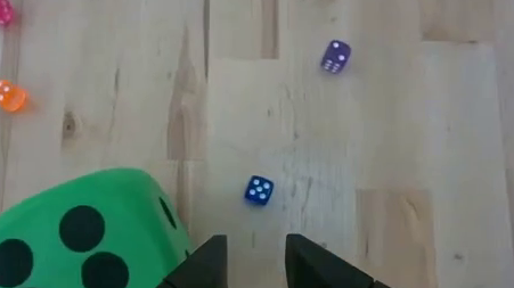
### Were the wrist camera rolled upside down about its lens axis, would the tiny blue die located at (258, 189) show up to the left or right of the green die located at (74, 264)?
left

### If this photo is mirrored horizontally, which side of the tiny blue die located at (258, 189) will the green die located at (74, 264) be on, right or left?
right

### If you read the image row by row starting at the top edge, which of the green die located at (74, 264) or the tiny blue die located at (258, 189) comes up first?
the tiny blue die

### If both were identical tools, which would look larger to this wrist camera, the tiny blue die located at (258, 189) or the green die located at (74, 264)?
the green die

